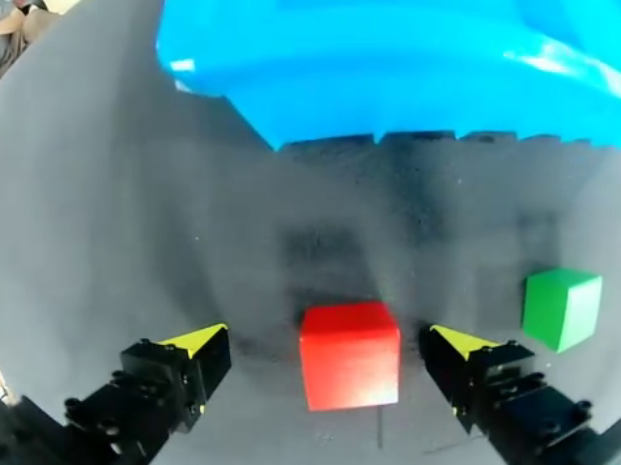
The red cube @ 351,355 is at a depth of 7 cm.
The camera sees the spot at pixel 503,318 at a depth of 10 cm.
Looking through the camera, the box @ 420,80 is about 4 cm away.
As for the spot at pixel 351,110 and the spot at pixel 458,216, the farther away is the spot at pixel 458,216.
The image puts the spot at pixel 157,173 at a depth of 10 cm.
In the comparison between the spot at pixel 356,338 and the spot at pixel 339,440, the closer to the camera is the spot at pixel 356,338.
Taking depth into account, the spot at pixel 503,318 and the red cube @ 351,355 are 8 cm apart.
